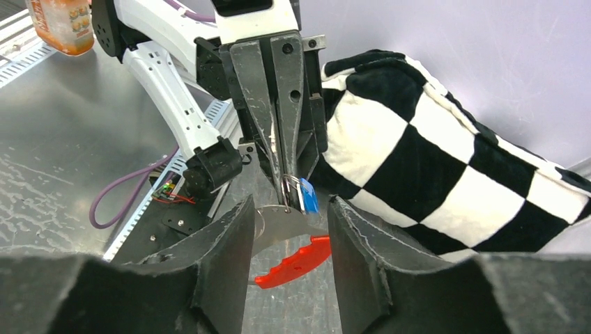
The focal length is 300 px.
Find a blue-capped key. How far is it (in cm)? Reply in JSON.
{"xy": [309, 194], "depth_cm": 19.8}
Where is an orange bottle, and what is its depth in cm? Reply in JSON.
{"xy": [60, 17], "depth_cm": 58.3}
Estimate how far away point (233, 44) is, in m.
0.211
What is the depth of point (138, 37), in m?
0.455
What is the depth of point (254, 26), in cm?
21.7
